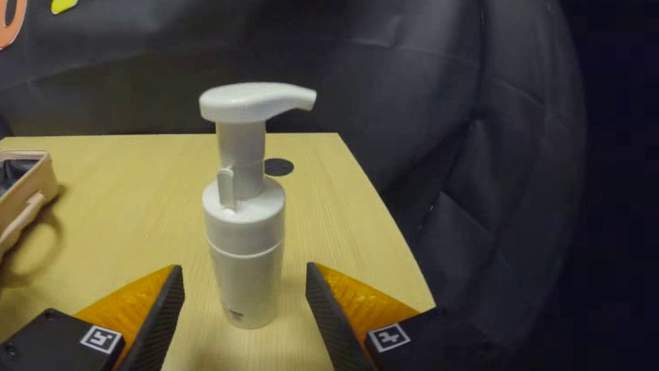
[request] From the camera, how far is point <357, 119> in cm? Digits only.
[reply] 60.7
[request] From the camera, how far is point <359, 32> in cm? Digits only.
[reply] 48.3
[request] From the camera, how far is point <436, 229> in cm? Digits only.
[reply] 90.7
[request] From the camera, how far is point <454, 281> in cm? Digits only.
[reply] 84.6
[request] From the camera, how far is point <224, 44> in cm? Digits only.
[reply] 44.2
[request] From the camera, how far is point <295, 122> in cm? Digits only.
[reply] 58.2
